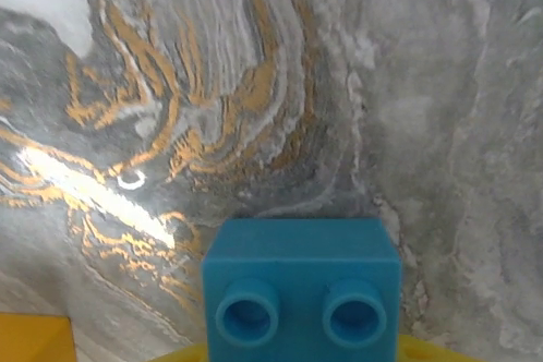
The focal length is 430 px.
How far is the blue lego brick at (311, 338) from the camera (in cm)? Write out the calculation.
Physical span ≈ 3.2 cm
Edge pixels: (208, 338), (396, 338)
Span in the image = 396 - 208 = 188 px
Depth = focal length · physical span / span in the image = 430 · 3.2 / 188 = 7.3 cm
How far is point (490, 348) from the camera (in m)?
0.09
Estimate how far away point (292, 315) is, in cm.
7.1
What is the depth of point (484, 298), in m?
0.09
